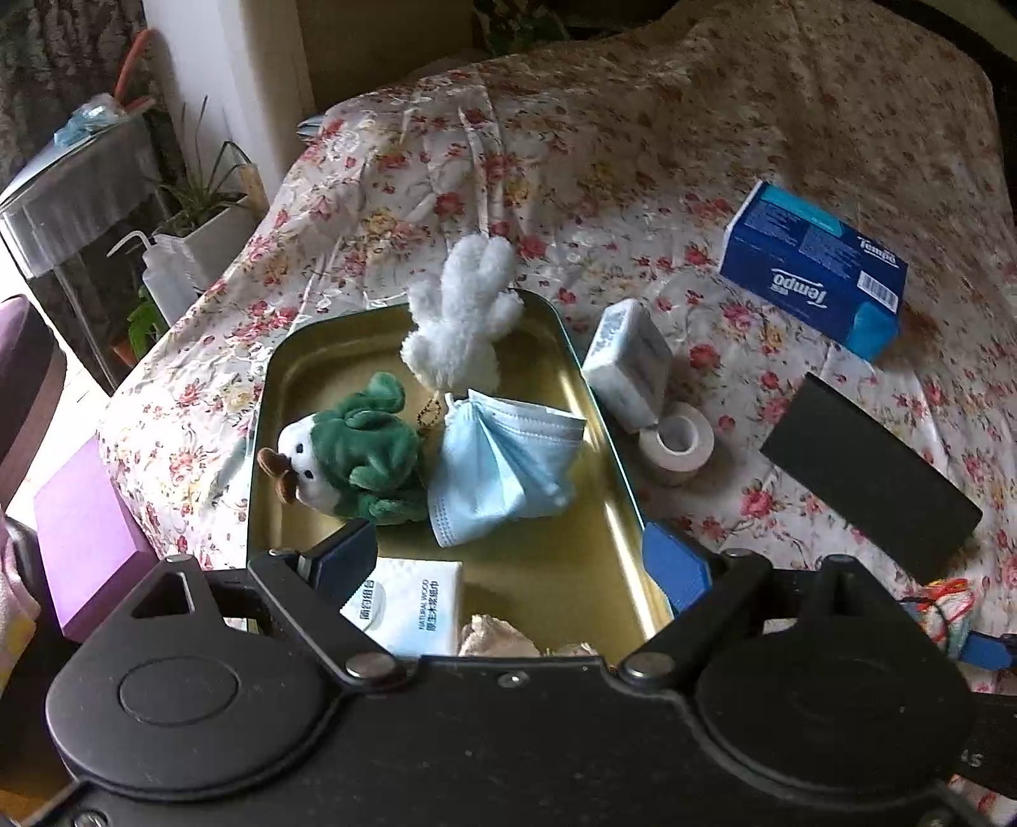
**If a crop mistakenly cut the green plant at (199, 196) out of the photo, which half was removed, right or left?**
left

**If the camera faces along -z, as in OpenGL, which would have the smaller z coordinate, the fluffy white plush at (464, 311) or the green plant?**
the green plant

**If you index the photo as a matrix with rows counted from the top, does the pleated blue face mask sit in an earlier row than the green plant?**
no

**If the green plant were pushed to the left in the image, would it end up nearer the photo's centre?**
no

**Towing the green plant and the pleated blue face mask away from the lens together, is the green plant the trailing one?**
no

